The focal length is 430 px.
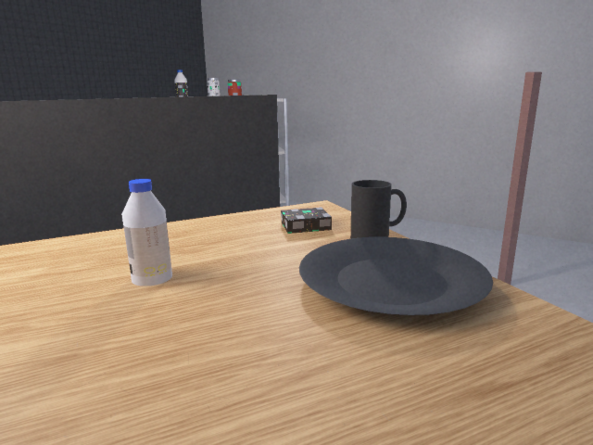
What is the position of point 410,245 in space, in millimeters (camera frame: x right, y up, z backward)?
(189, -38, -717)

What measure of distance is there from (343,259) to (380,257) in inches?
2.49

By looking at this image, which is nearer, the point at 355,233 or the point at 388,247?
the point at 388,247

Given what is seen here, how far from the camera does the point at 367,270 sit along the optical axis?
655 millimetres

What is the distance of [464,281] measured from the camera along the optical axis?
1.958 ft

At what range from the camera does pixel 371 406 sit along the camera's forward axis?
383 mm

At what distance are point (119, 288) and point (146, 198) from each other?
0.14 metres

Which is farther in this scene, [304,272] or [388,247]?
[388,247]

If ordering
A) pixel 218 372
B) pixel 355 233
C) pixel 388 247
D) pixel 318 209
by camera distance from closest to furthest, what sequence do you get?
pixel 218 372 → pixel 388 247 → pixel 355 233 → pixel 318 209

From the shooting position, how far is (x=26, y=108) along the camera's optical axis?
103.3 cm

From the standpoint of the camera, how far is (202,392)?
40.4 cm

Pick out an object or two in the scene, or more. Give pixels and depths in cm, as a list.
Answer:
- plate [396,275]: 63.4 cm
- mug [373,209]: 74.8 cm
- box [306,220]: 83.4 cm
- bottle [146,235]: 60.2 cm

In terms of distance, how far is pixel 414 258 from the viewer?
689 millimetres

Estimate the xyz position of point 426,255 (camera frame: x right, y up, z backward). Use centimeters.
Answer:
(20.8, -5.3, -68.8)

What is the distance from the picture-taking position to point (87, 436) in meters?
0.36

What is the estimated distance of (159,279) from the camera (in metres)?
0.63

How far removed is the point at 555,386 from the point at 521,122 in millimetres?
1970

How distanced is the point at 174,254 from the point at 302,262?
24.0 cm
